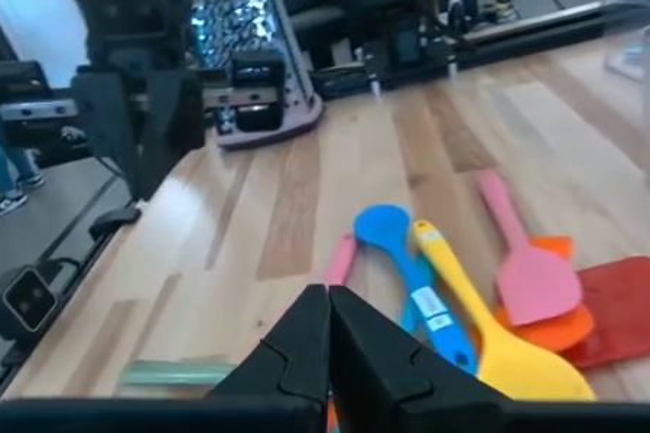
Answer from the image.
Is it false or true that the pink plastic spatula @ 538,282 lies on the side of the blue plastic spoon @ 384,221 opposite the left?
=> True.
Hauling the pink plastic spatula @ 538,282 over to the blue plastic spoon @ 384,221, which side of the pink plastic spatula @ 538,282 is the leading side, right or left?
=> Left.
